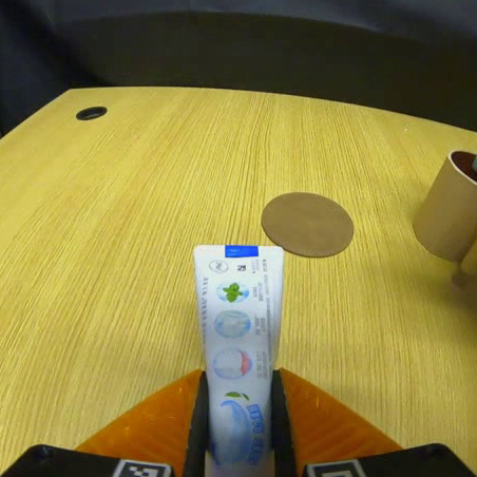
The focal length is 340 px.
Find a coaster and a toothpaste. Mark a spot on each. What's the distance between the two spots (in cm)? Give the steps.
Coaster: at (306, 225), depth ~ 31.0 cm
Toothpaste: at (240, 328), depth ~ 13.4 cm
Difference across the image ~ 8.3 cm
Depth difference = 31.0 - 13.4 = 17.6 cm
Total distance = sqrt(difference across the image**2 + depth difference**2) = sqrt(8.3**2 + 17.6**2) = 19.5 cm
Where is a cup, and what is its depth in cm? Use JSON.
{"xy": [457, 207], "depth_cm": 25.7}
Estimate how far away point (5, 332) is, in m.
0.208
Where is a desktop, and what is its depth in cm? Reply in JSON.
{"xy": [50, 277], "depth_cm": 25.0}
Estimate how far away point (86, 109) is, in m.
0.469
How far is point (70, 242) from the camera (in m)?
0.278
